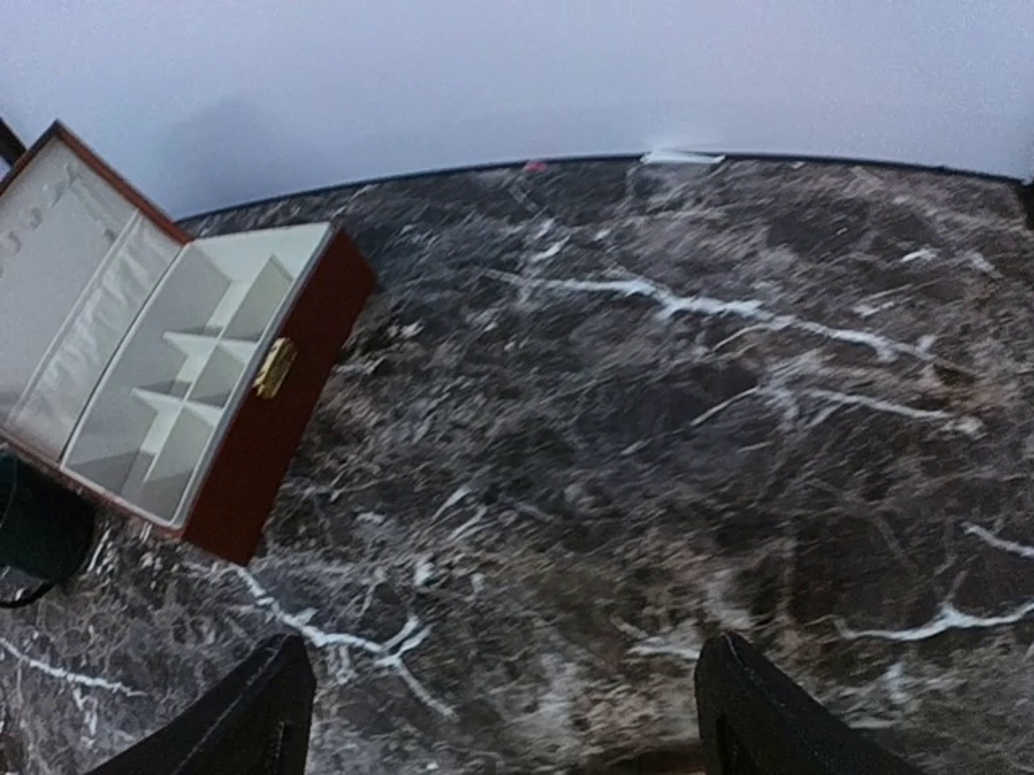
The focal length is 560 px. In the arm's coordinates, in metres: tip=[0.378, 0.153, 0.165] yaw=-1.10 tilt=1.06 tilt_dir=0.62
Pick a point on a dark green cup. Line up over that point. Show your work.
Dark green cup: at (44, 520)
Where the gripper would land: (599, 694)
Offset right in the image: about -0.397 m
Offset up in the image: about 0.085 m
Image right, in the arm's axes = (cos(yaw), sin(yaw)) = (cos(-1.10), sin(-1.10)) = (0.454, -0.891)
Image up, in the arm's axes = (-sin(yaw), cos(yaw)) = (0.891, 0.454)
Move = offset right * image right + offset up * image up = -0.397 * (0.454, -0.891) + 0.085 * (0.891, 0.454) = (-0.105, 0.392) m
New position = tip + move = (0.378, 0.153) + (-0.105, 0.392) = (0.273, 0.545) m
Distance to move = sqrt((-0.105)^2 + 0.392^2) = 0.406 m
Lined up before moving (within 0.02 m)? 0.406 >= 0.02, so no
